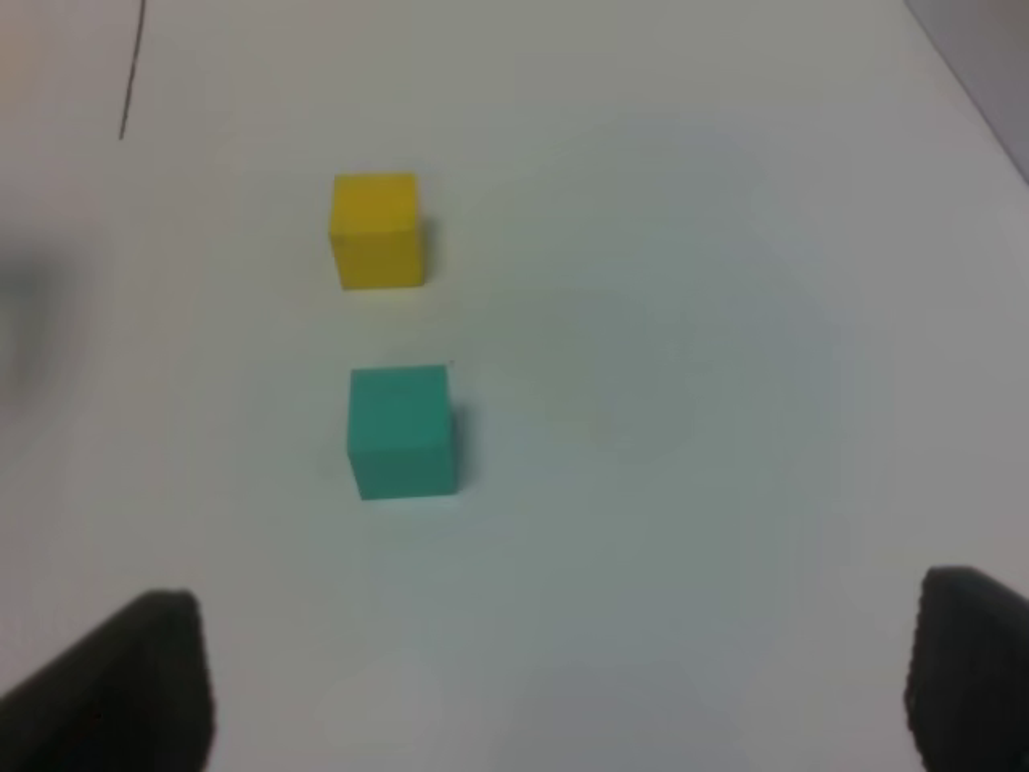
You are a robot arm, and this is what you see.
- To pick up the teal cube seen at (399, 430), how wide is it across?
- About 4.1 cm
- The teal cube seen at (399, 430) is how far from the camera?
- About 37.3 cm
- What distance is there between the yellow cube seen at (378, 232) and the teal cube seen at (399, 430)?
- About 11.6 cm
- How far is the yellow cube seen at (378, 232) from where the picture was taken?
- About 44.8 cm
